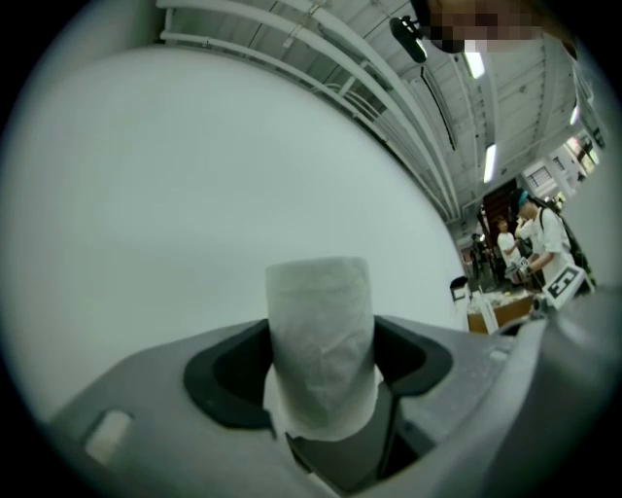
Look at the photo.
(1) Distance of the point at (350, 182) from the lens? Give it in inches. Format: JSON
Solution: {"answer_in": 16.9}
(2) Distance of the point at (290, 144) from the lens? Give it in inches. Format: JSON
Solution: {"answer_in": 12.9}
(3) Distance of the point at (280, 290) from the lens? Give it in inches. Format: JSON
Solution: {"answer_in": 3.4}
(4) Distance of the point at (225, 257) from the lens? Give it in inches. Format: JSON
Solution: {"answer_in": 6.1}
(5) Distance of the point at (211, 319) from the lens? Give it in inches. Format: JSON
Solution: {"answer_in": 4.8}
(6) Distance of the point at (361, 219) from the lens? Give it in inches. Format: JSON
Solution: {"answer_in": 14.9}
